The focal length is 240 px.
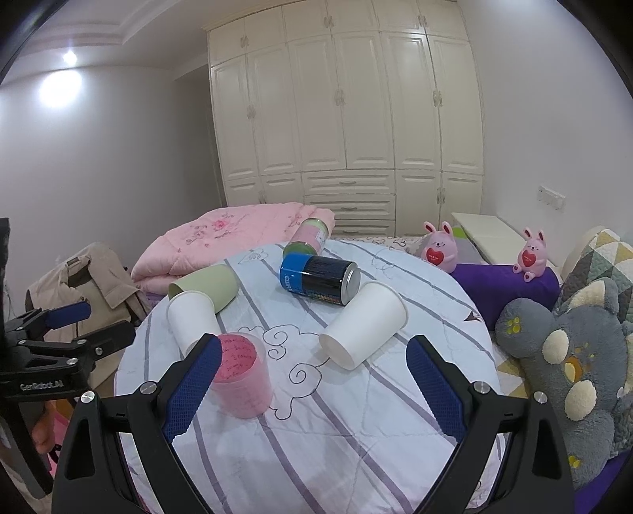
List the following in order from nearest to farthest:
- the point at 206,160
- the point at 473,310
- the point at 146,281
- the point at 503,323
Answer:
the point at 473,310 → the point at 503,323 → the point at 146,281 → the point at 206,160

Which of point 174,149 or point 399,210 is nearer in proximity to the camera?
point 399,210

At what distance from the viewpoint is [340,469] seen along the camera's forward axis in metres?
0.150

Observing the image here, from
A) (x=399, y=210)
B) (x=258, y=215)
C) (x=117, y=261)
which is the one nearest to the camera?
(x=117, y=261)

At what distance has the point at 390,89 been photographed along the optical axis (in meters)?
1.442

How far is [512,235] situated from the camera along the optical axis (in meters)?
1.090

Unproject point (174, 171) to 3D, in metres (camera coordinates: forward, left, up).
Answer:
(2.534, 1.734, 1.259)

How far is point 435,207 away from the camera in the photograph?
5.949 ft

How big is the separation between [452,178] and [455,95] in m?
0.729

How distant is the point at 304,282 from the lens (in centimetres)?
35.6

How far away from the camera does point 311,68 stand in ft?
4.863

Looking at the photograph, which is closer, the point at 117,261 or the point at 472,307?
the point at 472,307

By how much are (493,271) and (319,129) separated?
5.552 ft

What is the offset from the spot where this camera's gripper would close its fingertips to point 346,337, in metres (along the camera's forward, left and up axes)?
(0.102, -0.032, -0.029)

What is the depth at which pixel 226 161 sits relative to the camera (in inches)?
81.02

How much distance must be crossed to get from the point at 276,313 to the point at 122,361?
25.7cm

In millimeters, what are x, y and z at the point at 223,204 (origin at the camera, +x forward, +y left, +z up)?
(3696, 1453, 1089)

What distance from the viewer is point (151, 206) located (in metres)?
2.234

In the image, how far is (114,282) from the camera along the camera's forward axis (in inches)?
27.18

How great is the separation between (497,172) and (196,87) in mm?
3797

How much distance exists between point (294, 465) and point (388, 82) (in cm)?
214.8

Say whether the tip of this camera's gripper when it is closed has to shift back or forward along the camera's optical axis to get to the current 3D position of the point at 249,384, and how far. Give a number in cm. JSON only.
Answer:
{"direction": "forward", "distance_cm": 5.4}

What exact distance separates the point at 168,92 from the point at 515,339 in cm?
371.8

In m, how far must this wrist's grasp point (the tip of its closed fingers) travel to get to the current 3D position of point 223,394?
0.115

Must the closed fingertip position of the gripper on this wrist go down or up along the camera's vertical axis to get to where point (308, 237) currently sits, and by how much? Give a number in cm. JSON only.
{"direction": "up", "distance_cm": 9.7}

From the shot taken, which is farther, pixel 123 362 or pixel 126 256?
pixel 126 256

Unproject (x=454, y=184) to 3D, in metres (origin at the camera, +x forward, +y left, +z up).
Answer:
(1.671, -1.165, 0.715)
